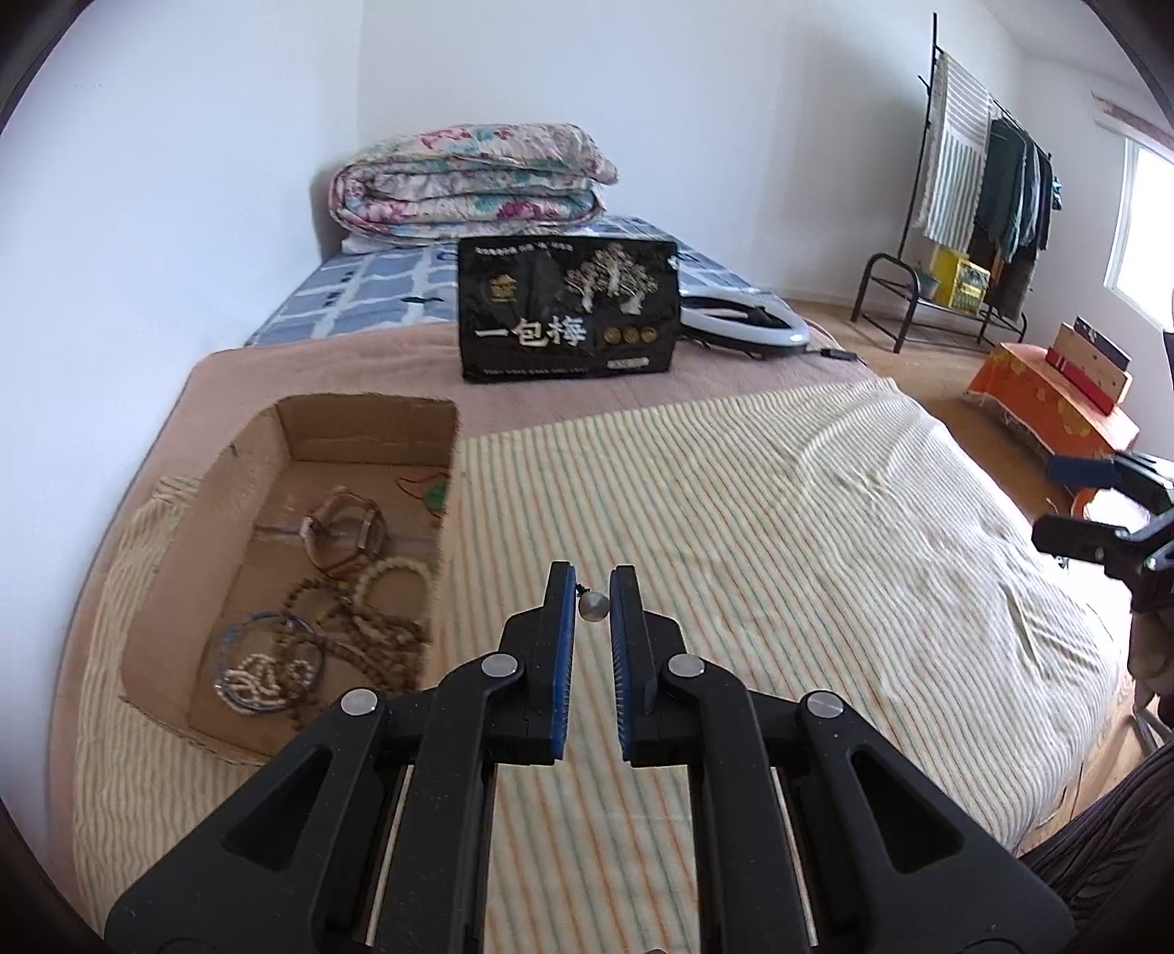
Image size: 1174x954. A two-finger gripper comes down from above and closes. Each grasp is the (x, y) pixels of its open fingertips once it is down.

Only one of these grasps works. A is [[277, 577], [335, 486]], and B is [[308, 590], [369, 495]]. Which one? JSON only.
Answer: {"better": "B", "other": "slips"}

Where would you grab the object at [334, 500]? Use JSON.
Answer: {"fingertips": [[295, 562], [397, 517]]}

